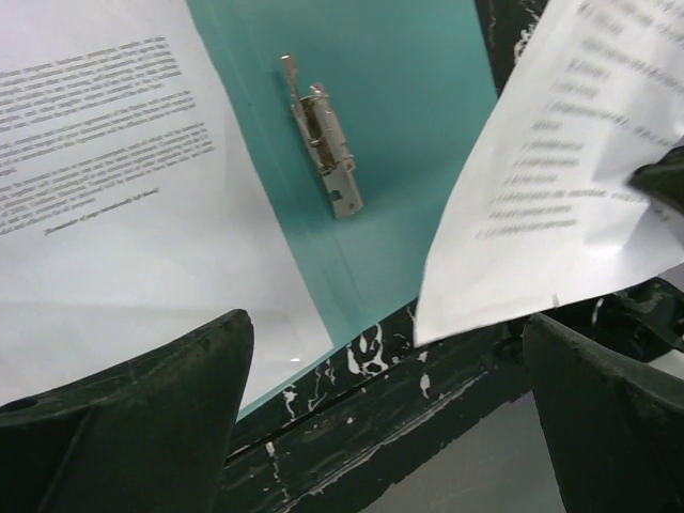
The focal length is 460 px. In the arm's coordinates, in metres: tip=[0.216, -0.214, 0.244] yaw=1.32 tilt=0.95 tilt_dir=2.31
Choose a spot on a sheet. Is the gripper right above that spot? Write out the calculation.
Sheet: at (550, 239)
Where the gripper would land: (195, 252)
Offset right in the image: about 0.138 m
Offset up in the image: about 0.016 m
Image right, in the arm's axes = (cos(yaw), sin(yaw)) = (cos(1.32), sin(1.32)) = (0.248, 0.969)
Image up, in the arm's axes = (-sin(yaw), cos(yaw)) = (-0.969, 0.248)
Move = offset right * image right + offset up * image up = 0.138 * (0.248, 0.969) + 0.016 * (-0.969, 0.248) = (0.019, 0.138) m
New position = tip + move = (0.216, -0.214) + (0.019, 0.138) = (0.235, -0.076) m
Distance to move = sqrt(0.019^2 + 0.138^2) = 0.139 m
Lined up (within 0.02 m)? 0.139 >= 0.02, so no
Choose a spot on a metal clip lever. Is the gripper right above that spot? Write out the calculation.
Metal clip lever: at (312, 107)
Where the gripper would land: (195, 252)
Offset right in the image: about 0.086 m
Offset up in the image: about 0.107 m
Image right, in the arm's axes = (cos(yaw), sin(yaw)) = (cos(1.32), sin(1.32)) = (0.248, 0.969)
Image up, in the arm's axes = (-sin(yaw), cos(yaw)) = (-0.969, 0.248)
Move = offset right * image right + offset up * image up = 0.086 * (0.248, 0.969) + 0.107 * (-0.969, 0.248) = (-0.082, 0.110) m
New position = tip + move = (0.216, -0.214) + (-0.082, 0.110) = (0.134, -0.104) m
Distance to move = sqrt((-0.082)^2 + 0.110^2) = 0.137 m
Lined up (within 0.02 m)? 0.137 >= 0.02, so no
